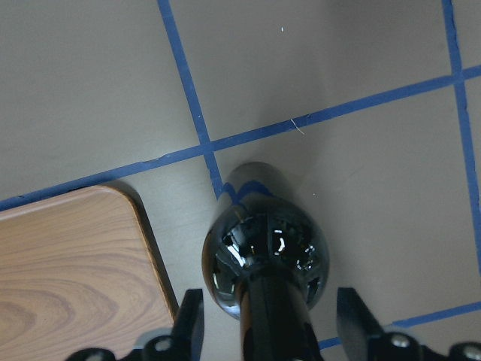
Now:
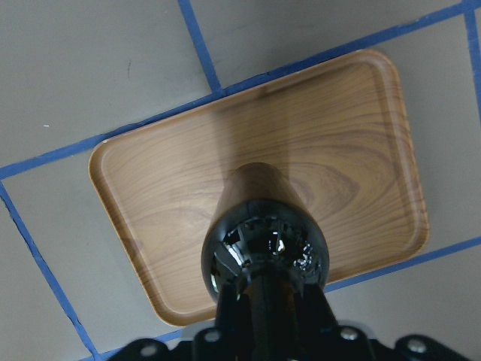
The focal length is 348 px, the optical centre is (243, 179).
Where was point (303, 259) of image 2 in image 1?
out of view
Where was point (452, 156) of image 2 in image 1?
hidden
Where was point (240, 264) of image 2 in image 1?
out of view
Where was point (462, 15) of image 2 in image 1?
[201, 156]
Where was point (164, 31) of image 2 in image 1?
out of view
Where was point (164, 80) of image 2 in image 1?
out of view
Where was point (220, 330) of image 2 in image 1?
on the gripper
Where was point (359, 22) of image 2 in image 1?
[102, 157]
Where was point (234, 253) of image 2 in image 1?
out of view
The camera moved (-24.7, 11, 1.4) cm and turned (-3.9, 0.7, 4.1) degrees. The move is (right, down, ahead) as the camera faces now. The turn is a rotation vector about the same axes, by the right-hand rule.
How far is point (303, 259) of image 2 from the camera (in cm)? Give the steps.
Same point in image 1: out of view, so can't triangulate
Depth ≈ 18.5 cm
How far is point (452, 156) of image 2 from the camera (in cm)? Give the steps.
Same point in image 1: hidden, so can't triangulate
Depth ≈ 35.5 cm
